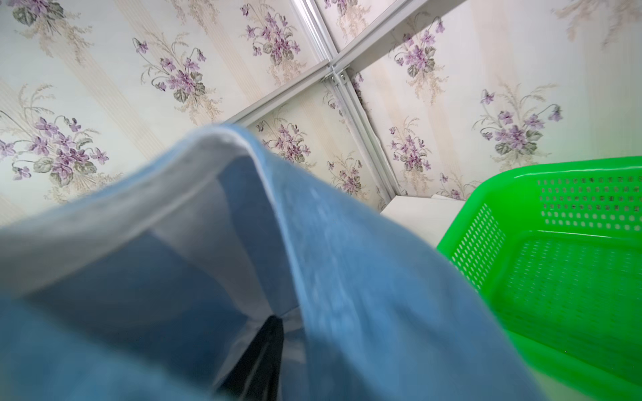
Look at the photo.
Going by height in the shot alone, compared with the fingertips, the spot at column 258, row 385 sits lower.
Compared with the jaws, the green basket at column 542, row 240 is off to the right.
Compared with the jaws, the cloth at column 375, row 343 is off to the right.
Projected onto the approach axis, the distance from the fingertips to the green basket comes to 218 millimetres.
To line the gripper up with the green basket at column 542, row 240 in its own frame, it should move 329 millimetres to the right and 115 millimetres down.
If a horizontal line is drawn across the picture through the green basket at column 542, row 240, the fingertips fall below it.
